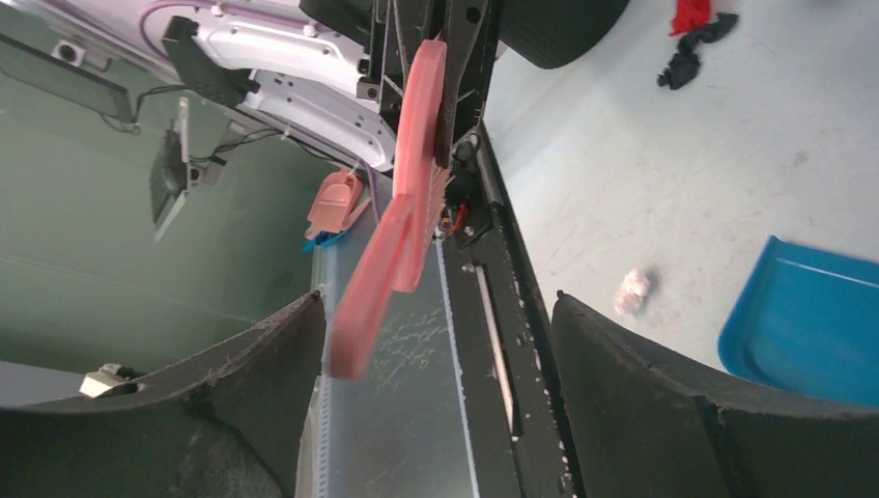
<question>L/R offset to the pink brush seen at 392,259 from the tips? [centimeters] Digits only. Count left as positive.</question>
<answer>1.5</answer>
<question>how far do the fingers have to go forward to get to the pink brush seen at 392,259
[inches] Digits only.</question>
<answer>0.4</answer>
